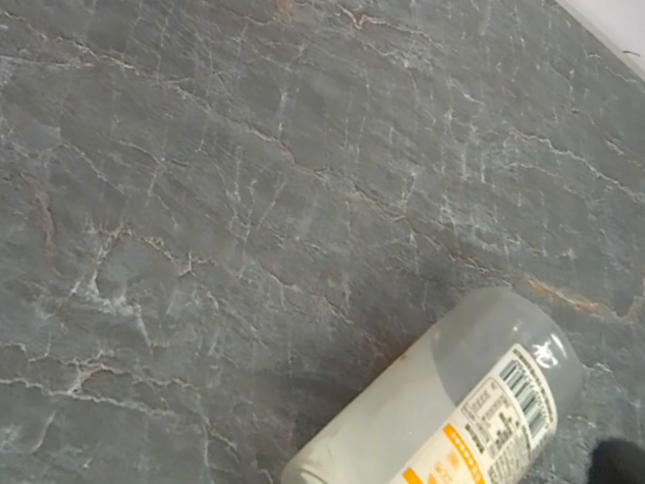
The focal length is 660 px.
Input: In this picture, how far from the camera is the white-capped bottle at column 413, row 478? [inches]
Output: Maybe 9.5 in.
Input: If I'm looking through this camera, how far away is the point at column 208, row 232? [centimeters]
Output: 27.7 cm from the camera.
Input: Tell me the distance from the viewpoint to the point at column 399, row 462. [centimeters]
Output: The point at column 399, row 462 sits about 24.3 cm away.
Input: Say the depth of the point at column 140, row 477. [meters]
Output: About 0.245 m from the camera.
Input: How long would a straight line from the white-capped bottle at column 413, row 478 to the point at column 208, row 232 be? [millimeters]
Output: Somewhere around 113 mm.
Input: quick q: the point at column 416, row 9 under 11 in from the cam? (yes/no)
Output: No
